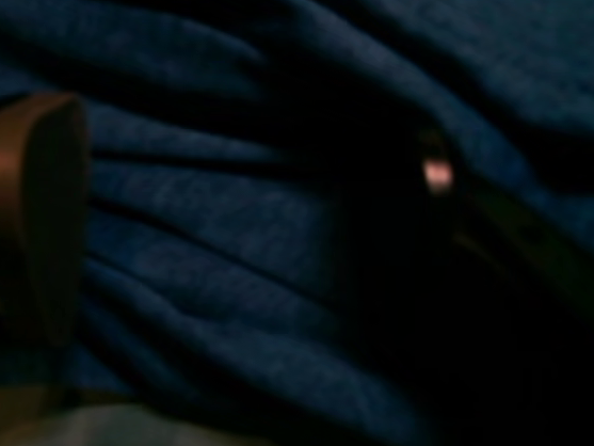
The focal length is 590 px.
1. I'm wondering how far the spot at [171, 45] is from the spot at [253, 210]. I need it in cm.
3.9 centimetres.
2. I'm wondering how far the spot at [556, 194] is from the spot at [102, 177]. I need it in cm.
8.9 centimetres.
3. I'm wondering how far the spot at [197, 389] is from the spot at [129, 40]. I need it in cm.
7.4 centimetres.
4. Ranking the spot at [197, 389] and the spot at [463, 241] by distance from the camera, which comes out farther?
The spot at [197, 389].
